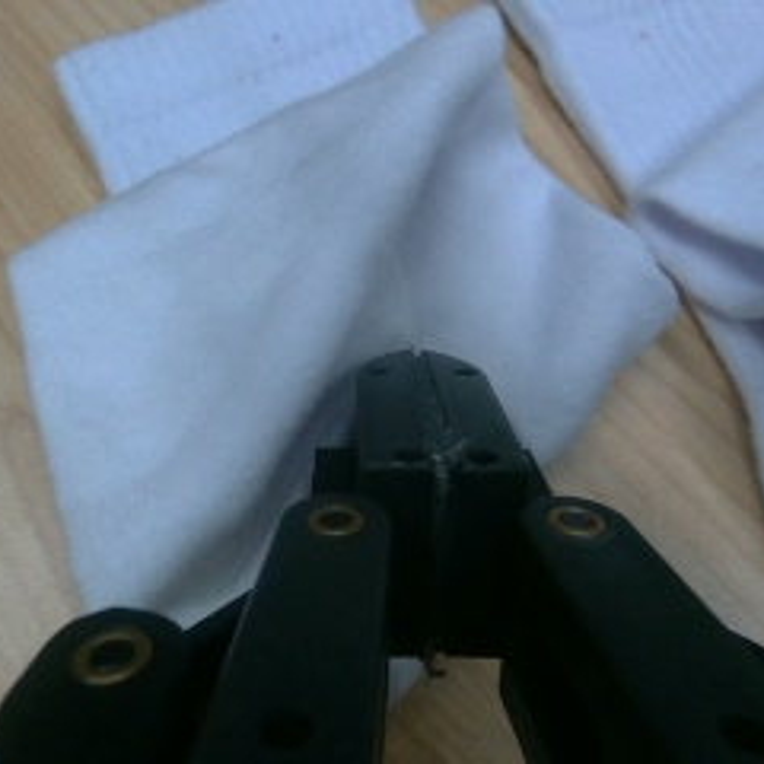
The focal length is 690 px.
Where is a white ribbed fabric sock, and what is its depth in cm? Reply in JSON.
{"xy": [348, 227], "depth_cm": 9.6}
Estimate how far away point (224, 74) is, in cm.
13.7
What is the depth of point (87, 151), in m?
0.134
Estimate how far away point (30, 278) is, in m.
0.120
